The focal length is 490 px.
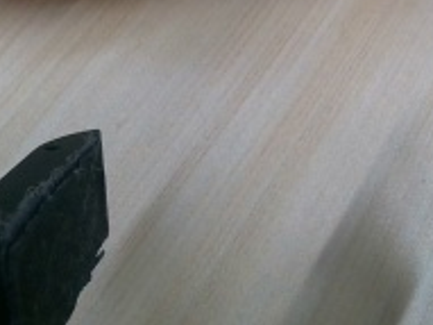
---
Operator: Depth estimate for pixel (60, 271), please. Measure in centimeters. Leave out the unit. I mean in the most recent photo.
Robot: 7.8
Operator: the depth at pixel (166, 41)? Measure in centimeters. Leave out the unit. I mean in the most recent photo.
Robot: 13.6
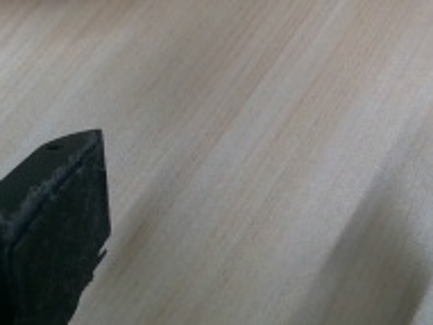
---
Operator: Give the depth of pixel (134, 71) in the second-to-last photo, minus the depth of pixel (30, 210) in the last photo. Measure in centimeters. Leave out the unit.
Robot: 6.4
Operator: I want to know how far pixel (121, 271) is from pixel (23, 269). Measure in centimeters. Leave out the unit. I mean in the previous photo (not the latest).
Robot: 5.1
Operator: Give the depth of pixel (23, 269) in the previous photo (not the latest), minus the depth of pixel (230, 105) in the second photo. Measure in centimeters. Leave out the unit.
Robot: -5.8
